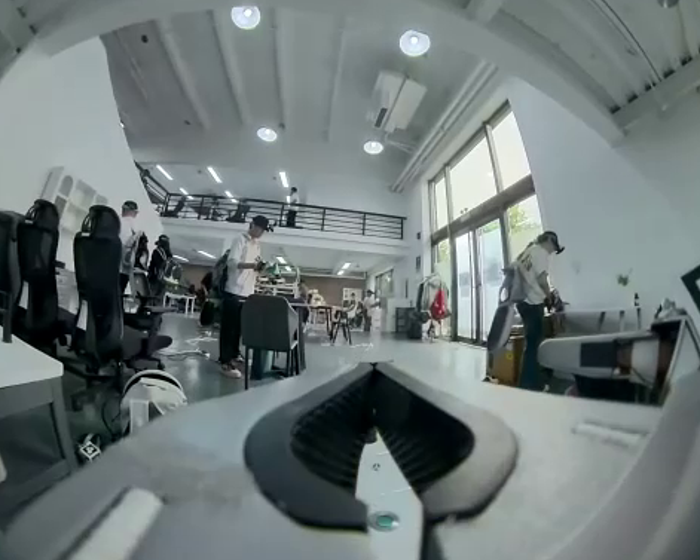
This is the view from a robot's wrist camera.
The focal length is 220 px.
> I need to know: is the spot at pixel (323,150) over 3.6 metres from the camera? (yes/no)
Yes.
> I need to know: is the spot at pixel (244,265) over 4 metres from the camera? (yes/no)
No.
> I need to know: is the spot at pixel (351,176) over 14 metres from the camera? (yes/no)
No.
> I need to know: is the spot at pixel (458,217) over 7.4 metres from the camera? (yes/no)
No.
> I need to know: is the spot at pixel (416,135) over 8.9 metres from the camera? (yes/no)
No.
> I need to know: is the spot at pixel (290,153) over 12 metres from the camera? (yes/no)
No.
